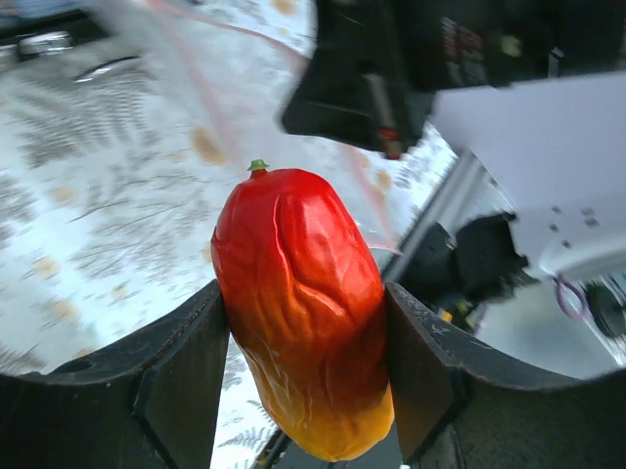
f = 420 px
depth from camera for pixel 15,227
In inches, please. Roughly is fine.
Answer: 12 in
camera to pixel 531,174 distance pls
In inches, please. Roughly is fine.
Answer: 28 in
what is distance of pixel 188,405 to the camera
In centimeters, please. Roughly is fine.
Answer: 9 cm
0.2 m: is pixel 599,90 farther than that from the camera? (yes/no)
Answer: yes
